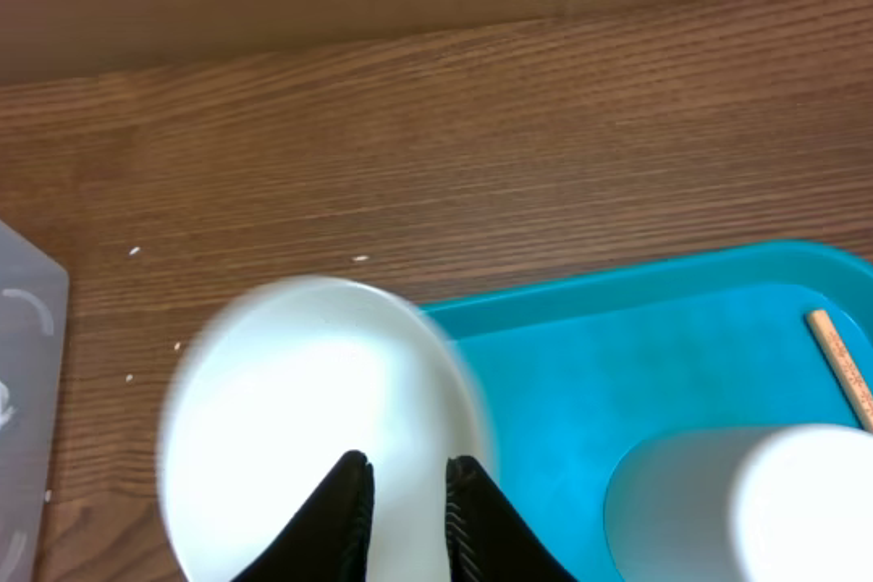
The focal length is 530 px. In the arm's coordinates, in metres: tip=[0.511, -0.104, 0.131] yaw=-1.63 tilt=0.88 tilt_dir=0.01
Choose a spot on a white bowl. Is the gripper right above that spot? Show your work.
White bowl: pixel (320, 374)
Where the gripper would land: (428, 499)
Gap right in the image ≈ -0.041 m
Gap up in the image ≈ 0.044 m
Image right, in the arm's axes = (cos(yaw), sin(yaw)) = (cos(-1.63), sin(-1.63)) = (-0.059, -0.998)
Image up, in the arm's axes = (-sin(yaw), cos(yaw)) = (0.998, -0.059)
Move = gap right × image right + gap up × image up = -0.041 × (-0.059, -0.998) + 0.044 × (0.998, -0.059) = (0.046, 0.038) m
New position = tip + move = (0.511, -0.104) + (0.046, 0.038) = (0.557, -0.066) m
Distance to move = √(0.046² + 0.038²) = 0.060 m
Lined up (within 0.02 m)? 0.060 ≥ 0.02, so no
